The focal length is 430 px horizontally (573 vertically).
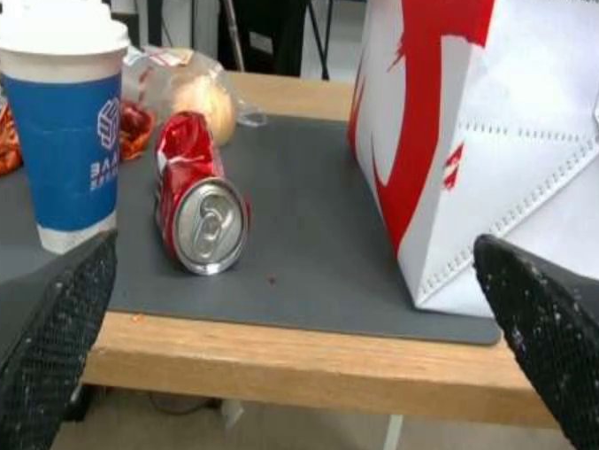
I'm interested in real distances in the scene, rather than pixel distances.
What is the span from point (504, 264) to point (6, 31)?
274mm

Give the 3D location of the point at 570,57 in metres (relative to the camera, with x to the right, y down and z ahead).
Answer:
(0.146, -0.068, 0.247)

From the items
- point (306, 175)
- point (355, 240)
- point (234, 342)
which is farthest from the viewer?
point (306, 175)

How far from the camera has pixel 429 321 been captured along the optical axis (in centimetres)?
28.4

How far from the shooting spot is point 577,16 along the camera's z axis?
0.240 meters

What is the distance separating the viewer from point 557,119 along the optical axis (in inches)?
10.10

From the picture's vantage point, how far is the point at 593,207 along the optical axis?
0.273 metres

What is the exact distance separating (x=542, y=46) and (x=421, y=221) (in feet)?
0.324

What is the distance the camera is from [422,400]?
9.65 inches

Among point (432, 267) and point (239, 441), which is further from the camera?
point (239, 441)

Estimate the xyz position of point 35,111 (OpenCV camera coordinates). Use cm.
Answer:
(-16.5, -5.4, 25.3)

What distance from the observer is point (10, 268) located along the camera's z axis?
0.271 metres

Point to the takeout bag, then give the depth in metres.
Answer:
(539, 99), 0.253 metres

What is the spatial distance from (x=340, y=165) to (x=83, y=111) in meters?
0.294

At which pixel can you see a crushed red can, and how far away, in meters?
[199,193], 0.285 meters

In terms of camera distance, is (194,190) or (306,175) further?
(306,175)

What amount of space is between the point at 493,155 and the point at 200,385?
0.195 m

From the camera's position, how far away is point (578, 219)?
0.275m

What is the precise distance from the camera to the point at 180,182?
0.297 metres

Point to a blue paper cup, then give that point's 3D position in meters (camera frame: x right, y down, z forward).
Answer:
(64, 126), at (-0.152, -0.048, 0.262)
